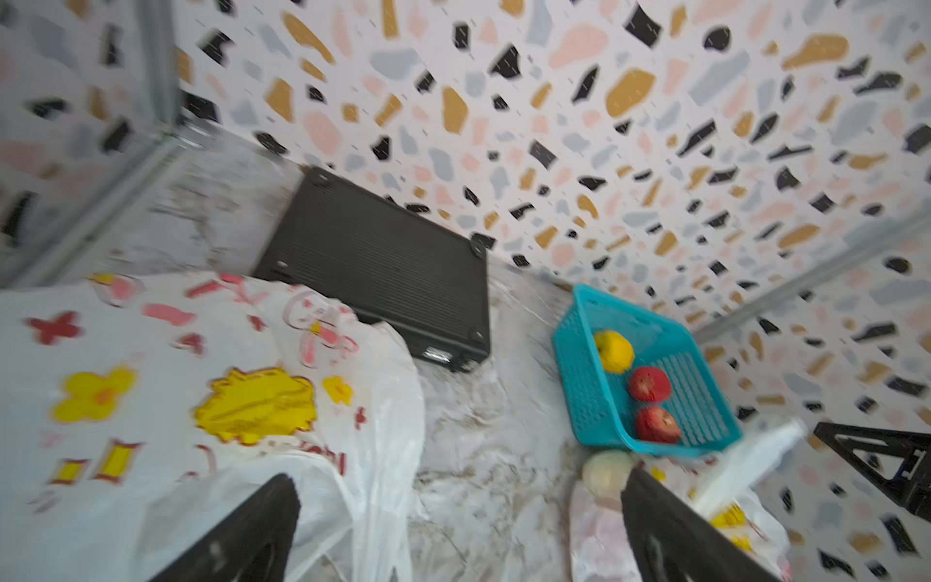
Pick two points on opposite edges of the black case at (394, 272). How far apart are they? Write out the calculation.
True size ≈ 28.0 cm
Edge pixels: (283, 216), (488, 320)
Size in pixels = √((488 - 283)² + (320 - 216)²) = 230 px
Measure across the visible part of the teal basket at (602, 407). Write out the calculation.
True size ≈ 34.8 cm
Edge pixels: (556, 353), (738, 427)
Size in pixels = √((738 - 556)² + (427 - 353)²) = 196 px
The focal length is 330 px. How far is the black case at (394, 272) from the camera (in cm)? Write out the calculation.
Depth = focal length × true size / size in pixels = 330 × 28.0 / 230 = 40.2 cm
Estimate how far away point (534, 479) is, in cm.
43.5
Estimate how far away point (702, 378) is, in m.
0.627
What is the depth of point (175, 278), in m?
0.251
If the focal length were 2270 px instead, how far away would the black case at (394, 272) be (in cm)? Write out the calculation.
Depth = focal length × true size / size in pixels = 2270 × 28.0 / 230 = 276.3 cm
